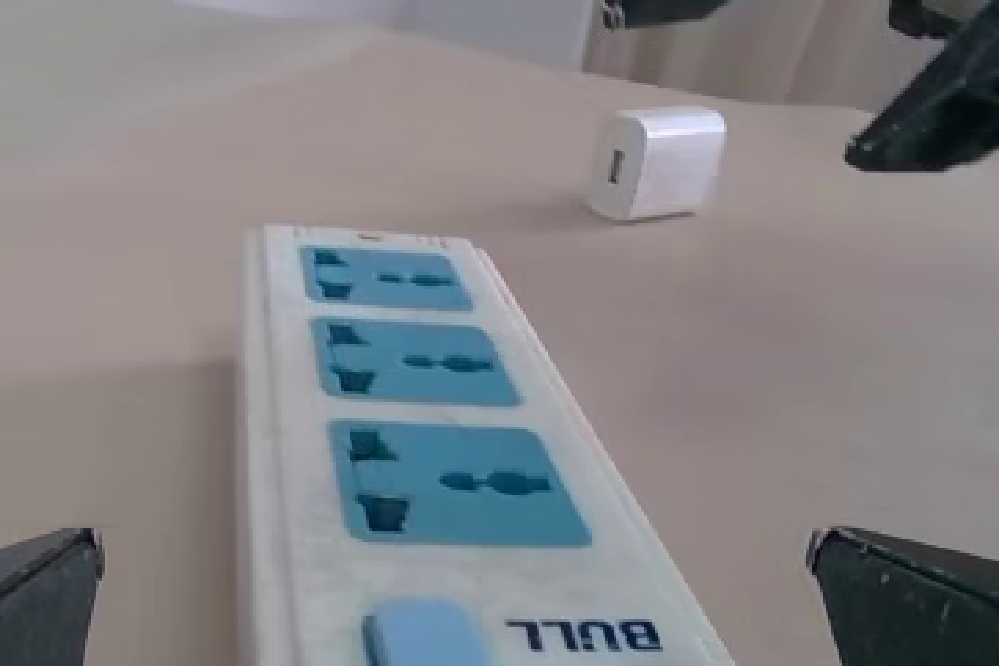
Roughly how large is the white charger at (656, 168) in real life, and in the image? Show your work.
Physical size ~ 3.9 cm
Edge pixels: (656, 108), (656, 218)
Apparent size = 218 - 108 = 110 px
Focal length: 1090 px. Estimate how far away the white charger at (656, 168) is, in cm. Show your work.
Depth = focal length * physical size / apparent size = 1090 * 3.9 / 110 = 38.6 cm
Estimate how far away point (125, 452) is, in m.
0.223
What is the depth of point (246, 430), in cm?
17.4
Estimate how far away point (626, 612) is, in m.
0.136
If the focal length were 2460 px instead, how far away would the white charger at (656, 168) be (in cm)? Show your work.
Depth = focal length * physical size / apparent size = 2460 * 3.9 / 110 = 87.2 cm
